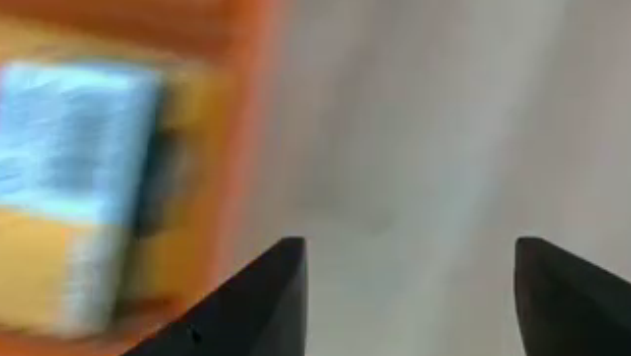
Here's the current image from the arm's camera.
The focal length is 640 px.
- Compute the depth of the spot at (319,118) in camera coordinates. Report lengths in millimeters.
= 359
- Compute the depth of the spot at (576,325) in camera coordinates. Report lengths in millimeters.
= 81
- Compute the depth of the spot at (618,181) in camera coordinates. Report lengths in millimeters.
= 348
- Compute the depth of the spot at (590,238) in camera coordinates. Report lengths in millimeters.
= 348
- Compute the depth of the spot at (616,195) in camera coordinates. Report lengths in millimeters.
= 348
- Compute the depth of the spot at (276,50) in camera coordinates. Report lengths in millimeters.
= 362
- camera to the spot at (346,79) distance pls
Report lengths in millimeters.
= 359
